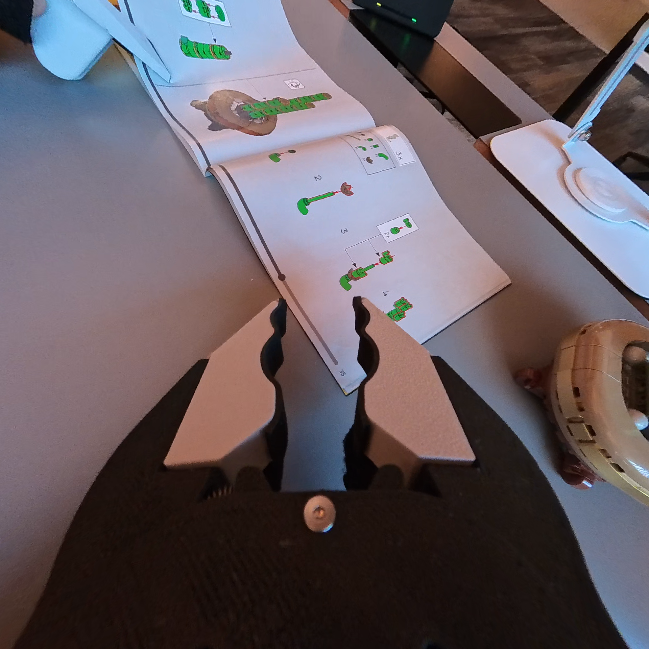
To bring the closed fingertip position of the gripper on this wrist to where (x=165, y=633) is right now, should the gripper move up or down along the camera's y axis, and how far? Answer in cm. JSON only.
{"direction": "down", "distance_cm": 5.6}

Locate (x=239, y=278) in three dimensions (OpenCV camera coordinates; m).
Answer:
(-0.055, -0.030, 0.177)

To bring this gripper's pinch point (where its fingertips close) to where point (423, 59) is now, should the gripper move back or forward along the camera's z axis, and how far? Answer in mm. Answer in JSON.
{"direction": "forward", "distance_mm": 194}

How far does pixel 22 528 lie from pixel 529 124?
55.5cm

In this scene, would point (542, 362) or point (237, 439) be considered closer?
point (237, 439)

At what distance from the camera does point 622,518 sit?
167mm

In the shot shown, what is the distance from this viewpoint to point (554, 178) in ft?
0.974

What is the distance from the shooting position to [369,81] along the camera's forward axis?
300 millimetres

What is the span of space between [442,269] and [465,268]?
0.070 feet

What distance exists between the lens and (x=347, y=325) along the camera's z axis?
0.179 metres

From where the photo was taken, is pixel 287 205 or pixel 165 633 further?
pixel 287 205

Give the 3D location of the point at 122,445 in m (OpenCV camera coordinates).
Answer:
(-0.049, 0.029, 0.066)

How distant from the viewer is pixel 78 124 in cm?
19.6

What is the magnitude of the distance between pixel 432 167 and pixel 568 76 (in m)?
3.459

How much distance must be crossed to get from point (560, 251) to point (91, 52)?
406 millimetres

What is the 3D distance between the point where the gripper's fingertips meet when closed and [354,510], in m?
0.113

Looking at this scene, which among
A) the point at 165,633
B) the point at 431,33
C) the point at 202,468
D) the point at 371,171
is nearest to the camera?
the point at 165,633

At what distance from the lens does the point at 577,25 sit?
2.907 metres

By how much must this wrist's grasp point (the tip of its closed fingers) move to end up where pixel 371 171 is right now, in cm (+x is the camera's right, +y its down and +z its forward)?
(4.1, -11.3, 7.2)

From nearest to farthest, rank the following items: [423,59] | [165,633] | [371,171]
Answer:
[165,633]
[371,171]
[423,59]

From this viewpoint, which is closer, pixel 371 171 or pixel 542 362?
pixel 542 362

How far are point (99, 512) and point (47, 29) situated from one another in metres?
0.291

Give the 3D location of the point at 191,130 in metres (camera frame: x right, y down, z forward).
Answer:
(-0.105, -0.152, 0.214)

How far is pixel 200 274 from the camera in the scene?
0.563ft

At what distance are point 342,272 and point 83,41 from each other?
235 millimetres

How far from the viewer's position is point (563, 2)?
3020 mm

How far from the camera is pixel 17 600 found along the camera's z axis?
0.104 m
